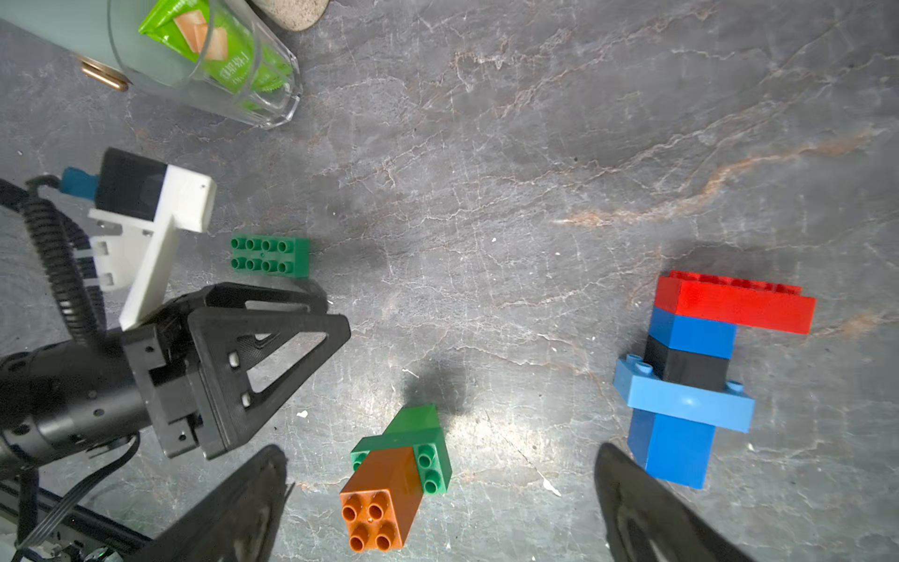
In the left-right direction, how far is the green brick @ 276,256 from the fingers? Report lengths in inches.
Left 5.5 inches

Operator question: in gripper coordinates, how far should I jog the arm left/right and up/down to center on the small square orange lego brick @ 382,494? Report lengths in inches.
Left 1.3 inches and down 3.4 inches

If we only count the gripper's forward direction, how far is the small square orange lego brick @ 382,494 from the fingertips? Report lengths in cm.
4.1 centimetres

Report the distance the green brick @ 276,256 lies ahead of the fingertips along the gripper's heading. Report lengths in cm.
18.3 centimetres

